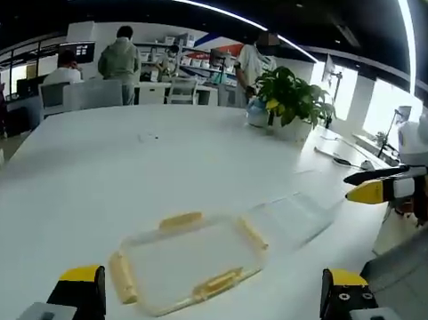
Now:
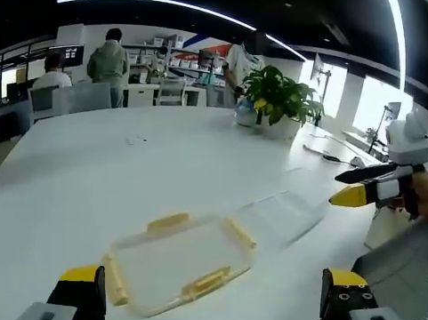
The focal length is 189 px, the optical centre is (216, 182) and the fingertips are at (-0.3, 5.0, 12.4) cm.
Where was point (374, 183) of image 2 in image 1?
[391, 180]
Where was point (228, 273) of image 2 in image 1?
[240, 274]
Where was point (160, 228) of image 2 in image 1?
[172, 227]
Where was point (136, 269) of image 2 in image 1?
[147, 267]
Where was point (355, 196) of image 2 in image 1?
[372, 193]
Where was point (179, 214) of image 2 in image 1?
[191, 213]
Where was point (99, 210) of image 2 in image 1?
[110, 206]
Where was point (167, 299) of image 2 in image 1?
[177, 298]
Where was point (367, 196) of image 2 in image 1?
[384, 193]
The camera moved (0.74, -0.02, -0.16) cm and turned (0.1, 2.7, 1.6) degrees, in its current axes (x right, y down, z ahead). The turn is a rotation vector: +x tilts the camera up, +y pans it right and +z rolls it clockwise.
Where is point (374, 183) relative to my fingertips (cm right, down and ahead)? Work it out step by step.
Match in image 1: (391, 180)
Lens distortion: too large to triangulate
Depth by eye ≈ 18.3 cm
Right of the camera ≈ 20.7 cm
Down from the camera ≈ 0.1 cm
From the fingertips = (right, down, depth) − fingertips = (20.7, 0.1, 18.3) − (-0.3, 5.0, 12.4) = (21.0, -4.9, 5.9) cm
Is that point where the fingertips would close? no
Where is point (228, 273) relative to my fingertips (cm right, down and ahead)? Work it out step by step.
Match in image 1: (240, 274)
Lens distortion: too large to triangulate
Depth by eye ≈ 20.9 cm
Right of the camera ≈ 1.4 cm
Down from the camera ≈ 11.0 cm
From the fingertips = (right, down, depth) − fingertips = (1.4, 11.0, 20.9) − (-0.3, 5.0, 12.4) = (1.7, 6.0, 8.5) cm
Is that point where the fingertips would close? no
